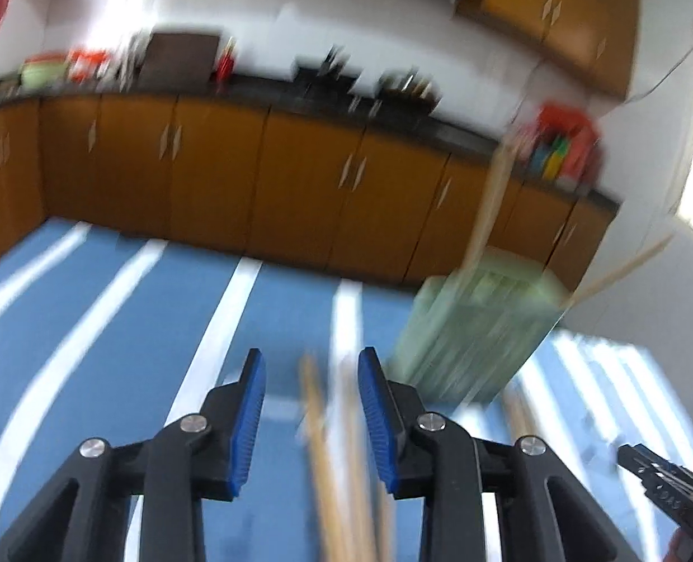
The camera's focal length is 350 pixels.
(1) the depth at the surface at x=110, y=358, in metres? Tell me briefly.
Solution: 0.253m.
(2) Could you check which is nearer to the camera, the surface at x=102, y=101 or the surface at x=140, y=346? Answer in a sentence.
Solution: I'd say the surface at x=140, y=346.
(3) what is distance of the surface at x=416, y=100 to the camera
Give it in metres. Tell me briefly.
Solution: 1.359m.
(4) what is distance of the surface at x=140, y=347 to the camera
Give it in metres. Answer in a sentence.
Solution: I'd say 0.277m.
(5) I want to know how far the surface at x=110, y=358 is from the surface at x=416, y=100. Give it in metres. Answer in a sentence.
Solution: I get 1.508m.
(6) Give me the depth of the surface at x=602, y=214. Give it in metres. Answer in a sentence.
Solution: I'd estimate 1.513m.
